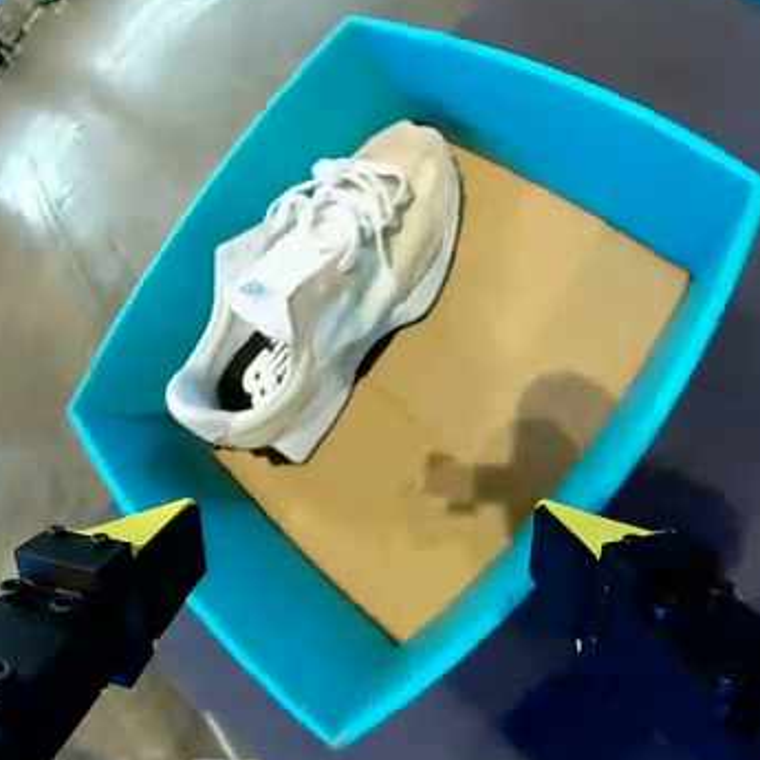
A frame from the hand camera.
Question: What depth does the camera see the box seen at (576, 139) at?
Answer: 26.0 cm

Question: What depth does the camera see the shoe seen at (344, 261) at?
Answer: 28.2 cm

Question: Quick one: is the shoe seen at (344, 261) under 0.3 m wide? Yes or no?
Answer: yes

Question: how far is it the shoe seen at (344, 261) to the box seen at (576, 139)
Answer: 16.9 cm

